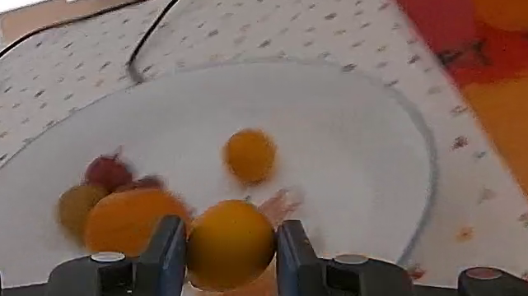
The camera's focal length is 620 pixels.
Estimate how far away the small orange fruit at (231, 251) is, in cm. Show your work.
Real span: about 2.0 cm
Edges: (231, 200), (231, 289)
Apparent span = 289 - 200 = 89 px
Distance = focal length * real span / apparent span = 620 * 2.0 / 89 = 13.9 cm
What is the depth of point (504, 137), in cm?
27.7
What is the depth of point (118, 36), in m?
0.517
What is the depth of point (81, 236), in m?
0.265
